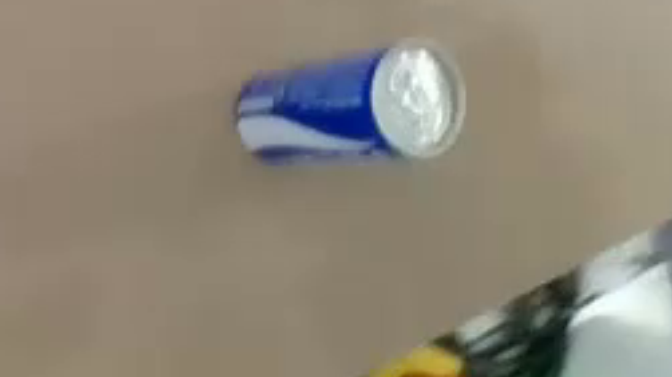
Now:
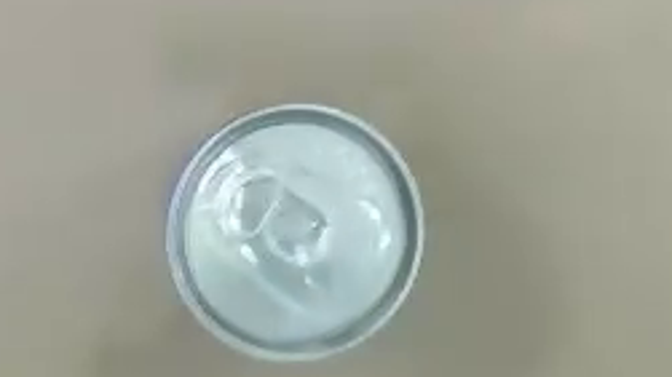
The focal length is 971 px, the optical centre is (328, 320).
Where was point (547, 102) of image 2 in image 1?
hidden
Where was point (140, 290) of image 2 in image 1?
[213, 171]
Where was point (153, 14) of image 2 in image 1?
[231, 7]
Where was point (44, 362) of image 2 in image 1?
[154, 213]
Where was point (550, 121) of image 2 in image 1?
hidden
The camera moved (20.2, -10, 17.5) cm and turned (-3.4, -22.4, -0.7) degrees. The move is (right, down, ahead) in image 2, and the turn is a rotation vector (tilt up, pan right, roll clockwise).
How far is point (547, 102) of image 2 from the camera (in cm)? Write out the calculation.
Same point in image 1: hidden, so can't triangulate
Depth by eye: about 33.3 cm
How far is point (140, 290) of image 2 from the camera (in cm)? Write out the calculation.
Same point in image 1: (213, 171)
Lens distortion: small
With the camera's turn undone = (213, 171) rotated by (3.4, 22.4, 0.7) degrees = (603, 106)
Shift in x = 603 - 140 = 463 px
Pixels from centre = 603 - 328 = 275 px
Depth = (focal length * move right - pixels from centre * move ahead) / shift = (971 * 20.2 - 275 * 17.5) / 463 = (19614.2 - 4812.5) / 463 = 14801.7 / 463 = 32.0 cm
